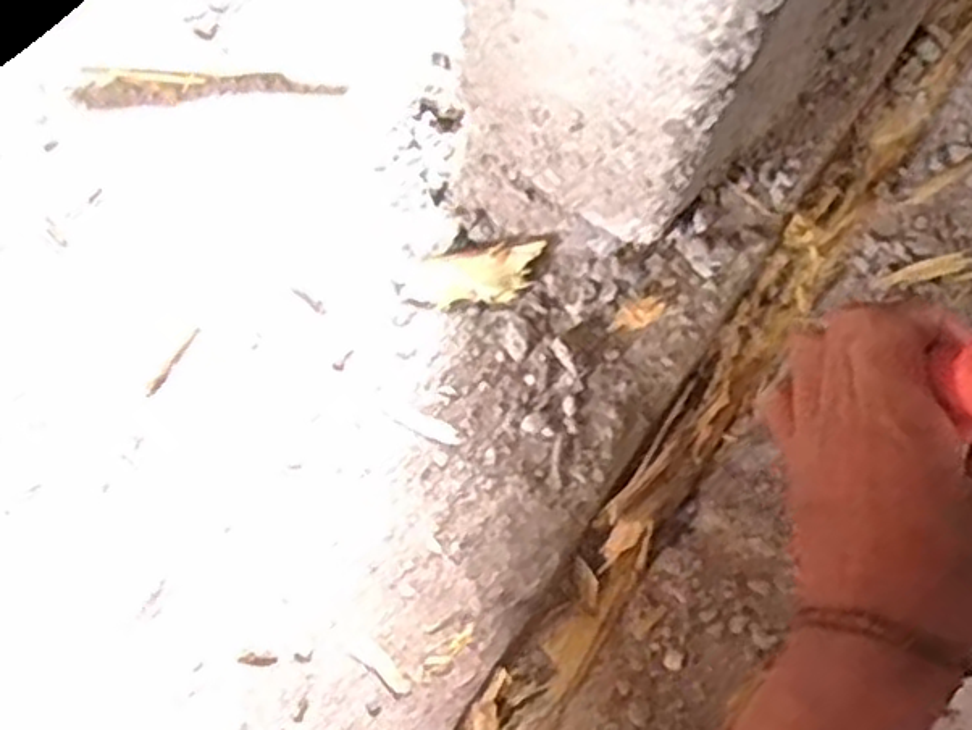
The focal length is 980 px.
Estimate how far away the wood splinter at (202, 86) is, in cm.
51.0
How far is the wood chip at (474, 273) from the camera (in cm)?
47.8
